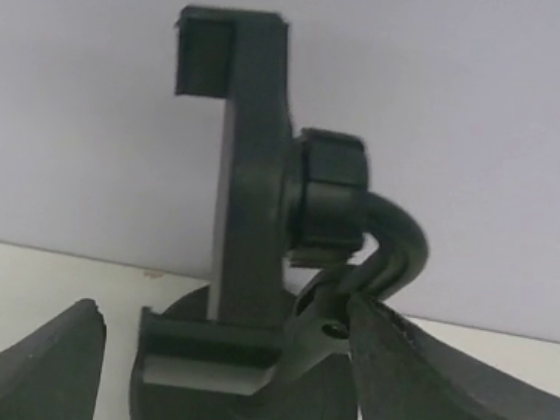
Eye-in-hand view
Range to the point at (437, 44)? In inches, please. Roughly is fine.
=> I'd say 7 inches.
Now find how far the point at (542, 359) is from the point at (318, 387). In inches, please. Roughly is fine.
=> It's about 5 inches.
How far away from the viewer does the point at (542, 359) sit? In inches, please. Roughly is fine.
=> Roughly 13 inches from the viewpoint.
